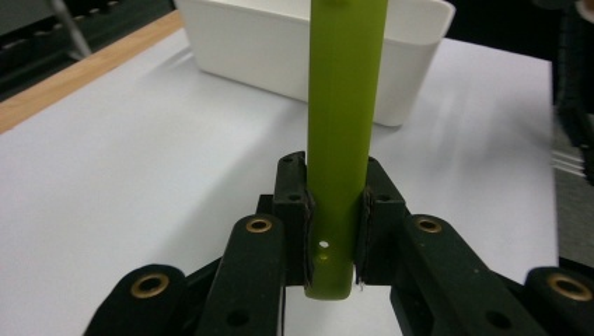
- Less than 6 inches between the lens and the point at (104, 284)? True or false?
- false
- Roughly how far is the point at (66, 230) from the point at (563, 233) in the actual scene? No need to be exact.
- 52 inches
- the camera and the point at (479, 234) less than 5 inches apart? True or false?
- false
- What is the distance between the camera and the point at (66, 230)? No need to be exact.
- 9 inches
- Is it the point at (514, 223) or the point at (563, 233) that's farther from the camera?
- the point at (563, 233)
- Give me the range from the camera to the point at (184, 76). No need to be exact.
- 15 inches
